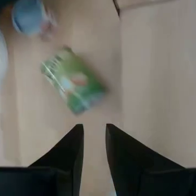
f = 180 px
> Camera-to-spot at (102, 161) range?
around 33.2 cm
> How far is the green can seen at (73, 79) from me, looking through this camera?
around 27.3 cm
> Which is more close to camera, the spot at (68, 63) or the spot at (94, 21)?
the spot at (68, 63)
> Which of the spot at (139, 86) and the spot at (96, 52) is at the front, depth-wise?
the spot at (139, 86)
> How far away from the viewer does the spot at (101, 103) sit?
around 32.9 cm
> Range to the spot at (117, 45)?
around 31.7 cm
